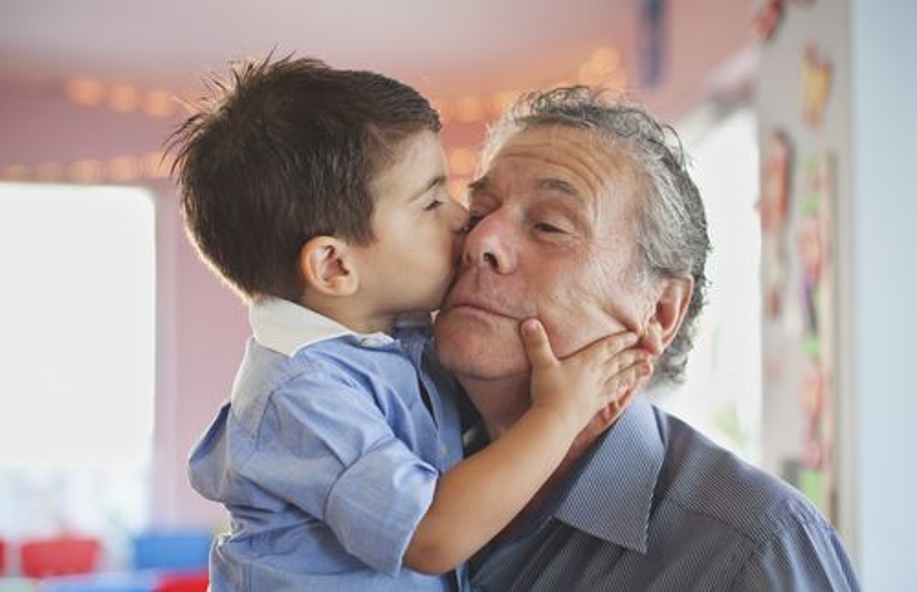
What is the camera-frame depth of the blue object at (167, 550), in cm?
521.1
